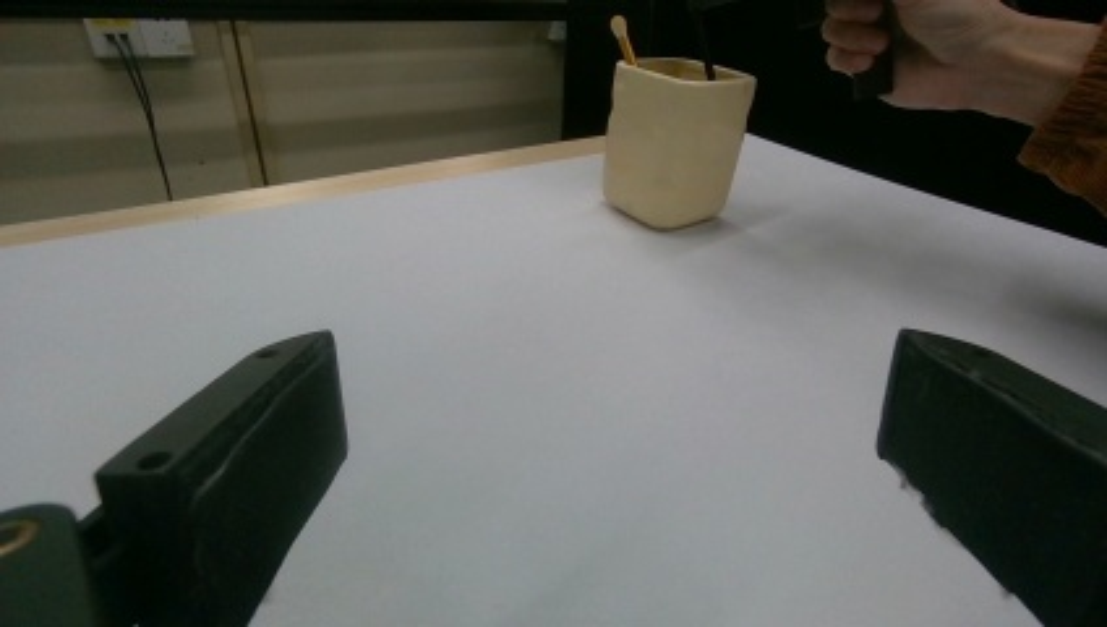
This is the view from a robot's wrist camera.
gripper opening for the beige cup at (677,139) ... 9.7 centimetres
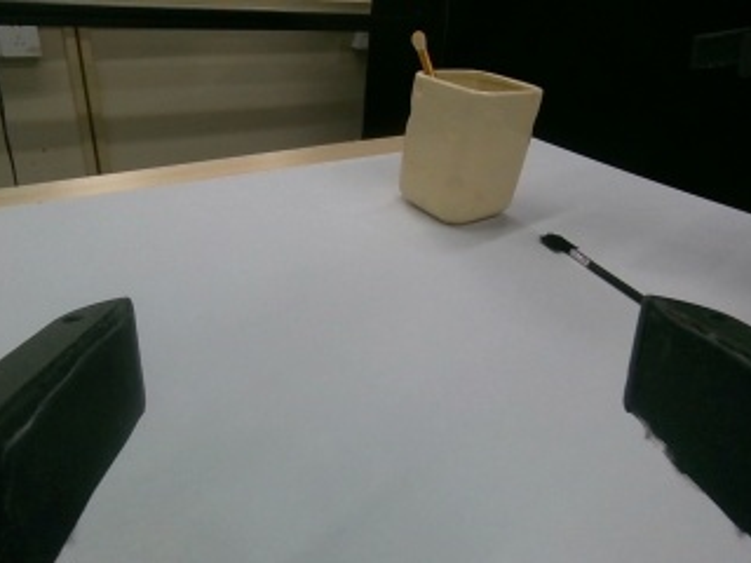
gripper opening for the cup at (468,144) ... 10.0 centimetres
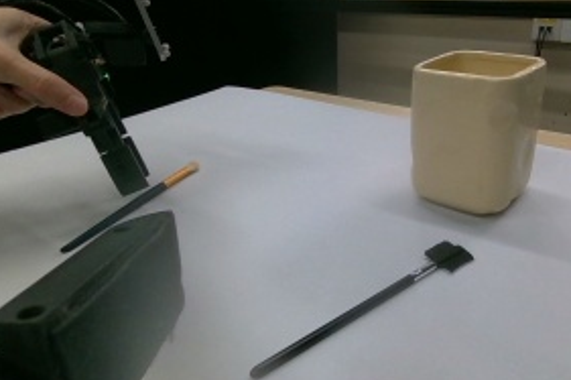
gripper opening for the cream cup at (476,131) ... 9.8 centimetres
